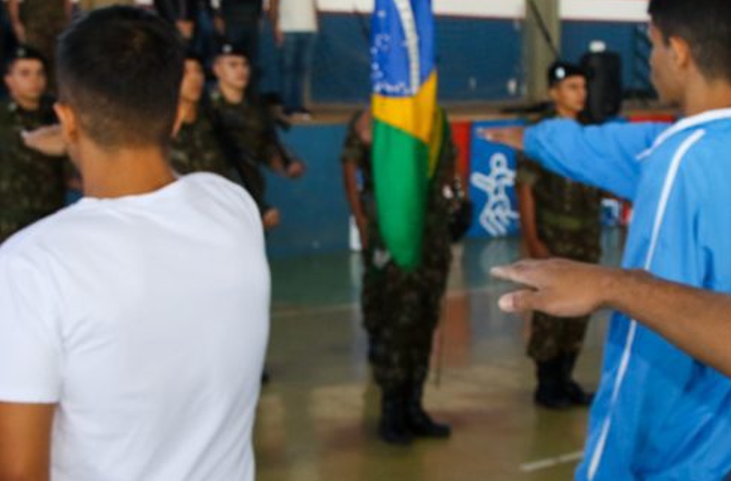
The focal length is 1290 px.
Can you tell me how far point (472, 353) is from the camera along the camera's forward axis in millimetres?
7267

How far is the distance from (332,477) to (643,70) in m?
12.7

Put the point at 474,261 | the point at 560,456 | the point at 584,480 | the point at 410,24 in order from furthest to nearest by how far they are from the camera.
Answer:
1. the point at 474,261
2. the point at 560,456
3. the point at 410,24
4. the point at 584,480

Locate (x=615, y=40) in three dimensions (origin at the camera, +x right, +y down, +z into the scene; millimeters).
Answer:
(3265, -2606, 16605)

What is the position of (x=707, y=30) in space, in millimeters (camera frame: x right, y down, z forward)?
(672, -412, 2484)

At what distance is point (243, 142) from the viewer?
6.38 meters

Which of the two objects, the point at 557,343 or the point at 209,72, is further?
the point at 209,72

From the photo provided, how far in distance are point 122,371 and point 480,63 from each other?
45.9 ft

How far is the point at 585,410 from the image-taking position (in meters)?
6.13

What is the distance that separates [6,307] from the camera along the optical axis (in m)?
1.73

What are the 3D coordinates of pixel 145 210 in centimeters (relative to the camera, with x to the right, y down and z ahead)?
(-32, -4, 188)

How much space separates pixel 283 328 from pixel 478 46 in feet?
27.2

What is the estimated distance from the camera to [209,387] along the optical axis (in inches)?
75.0

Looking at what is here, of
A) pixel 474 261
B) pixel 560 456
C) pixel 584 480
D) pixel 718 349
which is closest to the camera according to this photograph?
pixel 718 349

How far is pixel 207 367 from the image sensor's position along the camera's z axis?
74.5 inches

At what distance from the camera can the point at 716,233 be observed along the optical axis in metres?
2.30

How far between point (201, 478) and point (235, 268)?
0.31 metres

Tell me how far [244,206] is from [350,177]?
383cm

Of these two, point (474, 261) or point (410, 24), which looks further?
point (474, 261)

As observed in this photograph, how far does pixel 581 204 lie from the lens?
6.06 m

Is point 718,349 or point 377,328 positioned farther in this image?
point 377,328

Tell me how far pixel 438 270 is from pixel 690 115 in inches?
126

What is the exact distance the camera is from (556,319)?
5.88m
